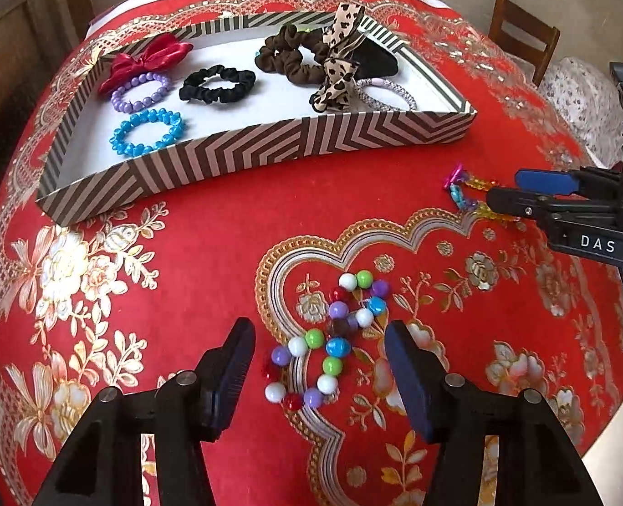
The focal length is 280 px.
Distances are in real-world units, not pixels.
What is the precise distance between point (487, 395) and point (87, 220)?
23.6 cm

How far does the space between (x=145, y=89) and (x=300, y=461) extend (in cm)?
32.5

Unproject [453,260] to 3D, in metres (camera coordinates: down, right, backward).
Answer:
(0.004, 0.089, -0.161)

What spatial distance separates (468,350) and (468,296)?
34mm

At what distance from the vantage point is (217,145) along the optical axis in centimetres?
14.2

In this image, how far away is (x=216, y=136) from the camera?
0.14m

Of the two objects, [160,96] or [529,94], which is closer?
[160,96]

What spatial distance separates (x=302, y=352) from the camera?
0.412ft

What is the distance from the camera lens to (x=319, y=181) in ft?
0.58

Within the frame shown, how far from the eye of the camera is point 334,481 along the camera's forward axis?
0.10 m

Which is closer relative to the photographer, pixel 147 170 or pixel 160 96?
pixel 147 170

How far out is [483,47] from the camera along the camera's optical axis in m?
0.35

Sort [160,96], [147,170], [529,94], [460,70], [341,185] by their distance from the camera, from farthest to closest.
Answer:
[529,94] > [460,70] > [160,96] > [341,185] > [147,170]

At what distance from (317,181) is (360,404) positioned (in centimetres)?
13.3

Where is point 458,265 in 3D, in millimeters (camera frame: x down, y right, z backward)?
(8, 92, -160)

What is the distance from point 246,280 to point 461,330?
12.5 centimetres

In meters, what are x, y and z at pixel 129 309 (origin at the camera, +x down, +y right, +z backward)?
(0.031, -0.102, -0.131)

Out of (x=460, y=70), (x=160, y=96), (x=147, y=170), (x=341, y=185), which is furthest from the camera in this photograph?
(x=460, y=70)

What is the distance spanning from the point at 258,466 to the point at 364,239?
137 mm

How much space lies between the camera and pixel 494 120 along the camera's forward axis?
244 mm

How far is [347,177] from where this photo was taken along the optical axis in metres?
0.18

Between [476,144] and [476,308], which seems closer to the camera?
[476,308]

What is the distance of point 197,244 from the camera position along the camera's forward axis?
15.1 cm
